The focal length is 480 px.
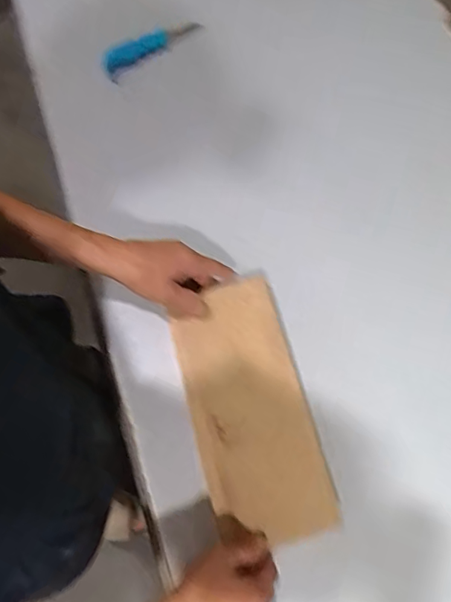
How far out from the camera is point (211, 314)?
59.7 centimetres

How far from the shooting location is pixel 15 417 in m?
0.417

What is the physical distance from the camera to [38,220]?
1.633 ft

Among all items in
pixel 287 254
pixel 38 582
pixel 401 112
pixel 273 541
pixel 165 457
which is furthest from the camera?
pixel 287 254

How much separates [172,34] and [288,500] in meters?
0.720

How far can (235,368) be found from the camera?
57.8 centimetres

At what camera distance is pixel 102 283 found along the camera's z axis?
633 millimetres

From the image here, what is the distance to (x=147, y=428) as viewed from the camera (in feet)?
1.898

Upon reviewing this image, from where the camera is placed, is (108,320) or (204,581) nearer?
(204,581)

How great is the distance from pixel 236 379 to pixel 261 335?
2.40 inches

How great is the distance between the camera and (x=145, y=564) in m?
1.284

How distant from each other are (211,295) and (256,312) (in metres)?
0.061

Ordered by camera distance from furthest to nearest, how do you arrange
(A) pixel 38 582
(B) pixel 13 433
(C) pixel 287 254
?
(C) pixel 287 254, (A) pixel 38 582, (B) pixel 13 433

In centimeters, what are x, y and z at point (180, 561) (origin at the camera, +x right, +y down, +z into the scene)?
(-4.9, 28.6, 53.2)

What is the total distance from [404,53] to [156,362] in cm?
68.4

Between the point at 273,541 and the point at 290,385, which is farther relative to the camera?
the point at 290,385

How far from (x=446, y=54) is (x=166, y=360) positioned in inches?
27.27

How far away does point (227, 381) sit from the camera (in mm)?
574

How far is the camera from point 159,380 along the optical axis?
0.586 m

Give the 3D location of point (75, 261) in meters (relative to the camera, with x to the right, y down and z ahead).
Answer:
(-0.160, -0.042, 0.516)

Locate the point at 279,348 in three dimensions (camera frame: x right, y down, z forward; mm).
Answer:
(66, 57, 584)

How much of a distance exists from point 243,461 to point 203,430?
0.057m
